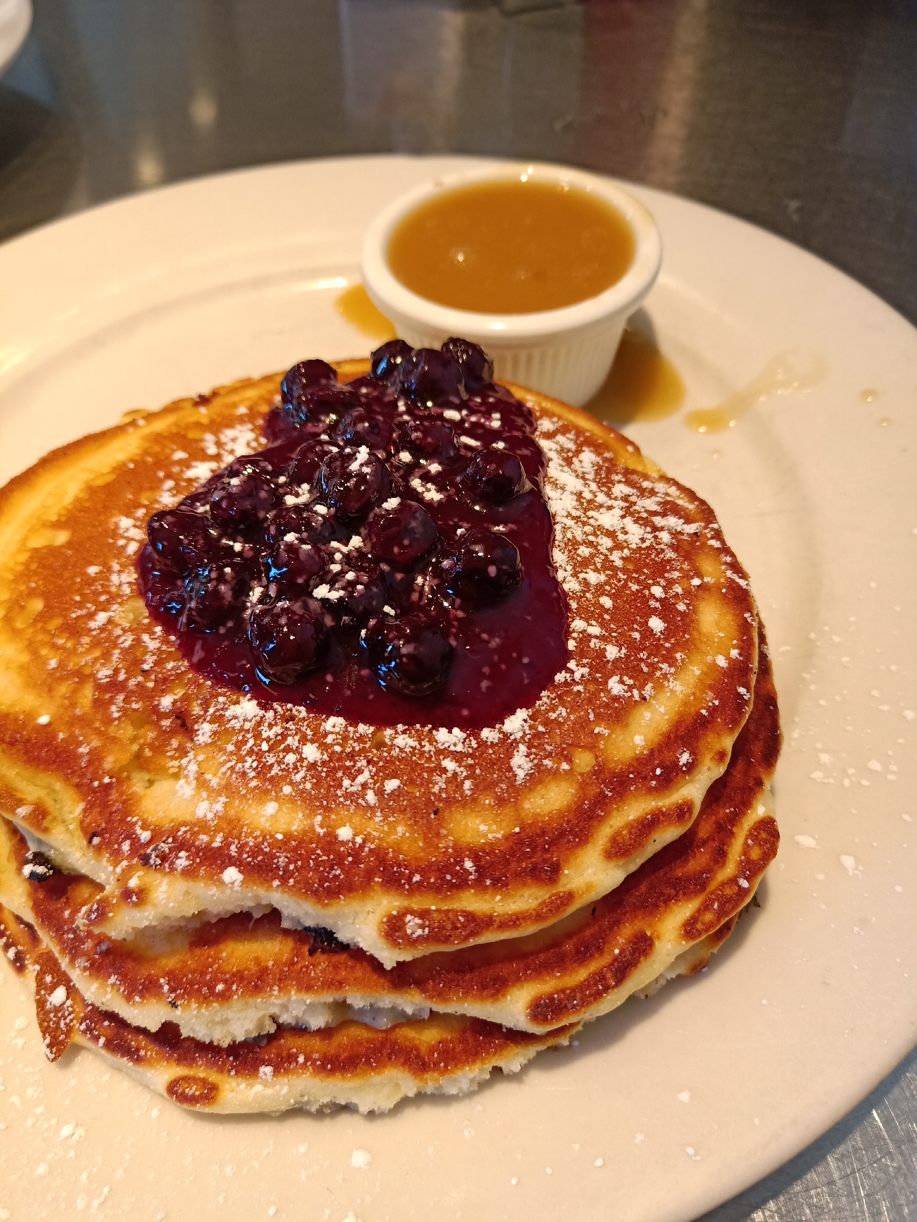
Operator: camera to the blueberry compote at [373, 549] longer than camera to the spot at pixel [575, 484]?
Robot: no
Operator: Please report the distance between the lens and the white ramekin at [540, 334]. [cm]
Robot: 27.3 cm
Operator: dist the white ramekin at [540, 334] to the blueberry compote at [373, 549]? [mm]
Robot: 95 mm
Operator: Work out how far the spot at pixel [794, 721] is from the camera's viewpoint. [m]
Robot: 0.229 m
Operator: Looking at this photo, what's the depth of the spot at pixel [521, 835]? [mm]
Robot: 190 mm
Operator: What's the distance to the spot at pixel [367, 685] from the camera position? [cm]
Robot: 19.8 cm
